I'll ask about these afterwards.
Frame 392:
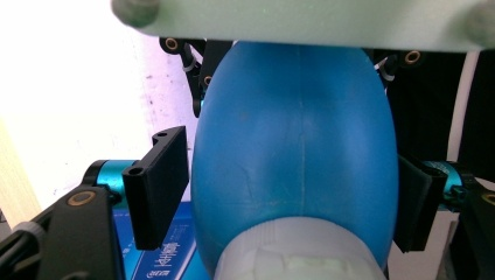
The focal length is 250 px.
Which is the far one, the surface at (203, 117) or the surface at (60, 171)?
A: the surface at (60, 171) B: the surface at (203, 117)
A
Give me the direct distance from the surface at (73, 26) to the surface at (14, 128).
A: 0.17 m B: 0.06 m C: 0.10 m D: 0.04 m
A
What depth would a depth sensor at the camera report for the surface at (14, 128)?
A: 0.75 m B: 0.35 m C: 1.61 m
B
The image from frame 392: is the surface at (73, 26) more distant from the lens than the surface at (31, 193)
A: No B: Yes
A
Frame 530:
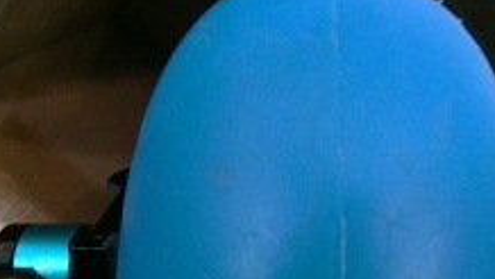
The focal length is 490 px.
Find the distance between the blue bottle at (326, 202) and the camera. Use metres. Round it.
0.07 m
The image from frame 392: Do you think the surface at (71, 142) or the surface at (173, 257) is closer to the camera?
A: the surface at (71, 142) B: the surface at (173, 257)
B
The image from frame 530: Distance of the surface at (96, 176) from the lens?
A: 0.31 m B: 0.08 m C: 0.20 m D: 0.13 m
D
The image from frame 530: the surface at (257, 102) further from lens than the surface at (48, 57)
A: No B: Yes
A
